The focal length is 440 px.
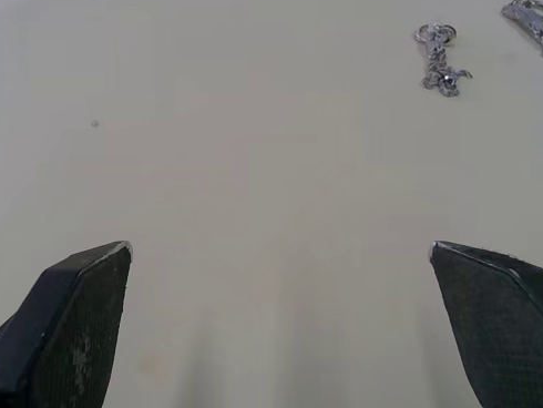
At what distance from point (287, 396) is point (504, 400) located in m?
0.072

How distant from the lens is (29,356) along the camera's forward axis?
0.184 feet

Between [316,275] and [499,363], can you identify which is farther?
[316,275]

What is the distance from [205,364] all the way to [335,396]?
4.2 cm

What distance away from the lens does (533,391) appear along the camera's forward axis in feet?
0.225

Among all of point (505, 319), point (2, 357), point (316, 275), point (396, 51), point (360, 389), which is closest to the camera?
point (2, 357)

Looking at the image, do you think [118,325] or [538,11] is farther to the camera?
[538,11]

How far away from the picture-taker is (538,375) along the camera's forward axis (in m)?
0.068

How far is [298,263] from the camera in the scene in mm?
163

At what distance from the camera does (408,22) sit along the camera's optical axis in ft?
0.905

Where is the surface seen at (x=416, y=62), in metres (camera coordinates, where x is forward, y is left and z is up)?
(0.249, -0.080, 0.079)

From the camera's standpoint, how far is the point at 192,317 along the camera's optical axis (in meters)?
0.149

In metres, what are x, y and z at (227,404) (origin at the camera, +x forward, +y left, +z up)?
(0.131, 0.013, -0.061)

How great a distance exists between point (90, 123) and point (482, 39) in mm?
227

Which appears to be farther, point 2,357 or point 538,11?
point 538,11

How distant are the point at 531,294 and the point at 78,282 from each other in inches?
2.91

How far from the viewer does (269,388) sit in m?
0.134

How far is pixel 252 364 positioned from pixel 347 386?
0.099 ft

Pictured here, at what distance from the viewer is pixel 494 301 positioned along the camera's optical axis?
7.9 centimetres

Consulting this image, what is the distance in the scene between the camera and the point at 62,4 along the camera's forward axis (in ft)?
1.020

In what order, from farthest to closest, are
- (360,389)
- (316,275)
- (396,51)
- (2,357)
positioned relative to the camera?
(396,51), (316,275), (360,389), (2,357)

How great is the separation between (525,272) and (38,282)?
83mm

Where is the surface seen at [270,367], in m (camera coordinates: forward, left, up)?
(0.138, 0.000, -0.052)
